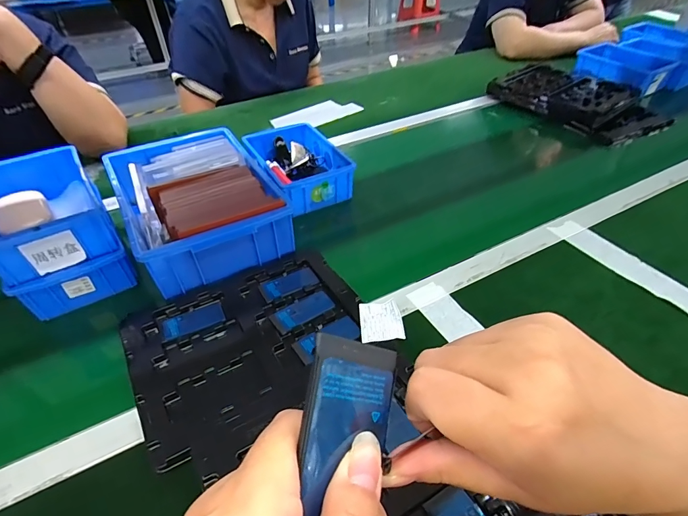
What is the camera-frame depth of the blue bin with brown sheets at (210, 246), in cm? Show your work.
Opposite edges: (129, 243), (283, 193)
Real span across the view ≈ 24.7 cm
Span in the image = √((283 - 129)² + (243 - 193)²) = 162 px
Focal length ≈ 380 px
Depth = focal length · real span / span in the image = 380 · 24.7 / 162 = 57.9 cm
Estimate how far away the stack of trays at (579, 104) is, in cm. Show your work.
Opposite edges: (486, 87), (673, 123)
Real span across the view ≈ 43.5 cm
Span in the image = √((673 - 486)² + (123 - 87)²) = 190 px
Depth = focal length · real span / span in the image = 380 · 43.5 / 190 = 87.0 cm
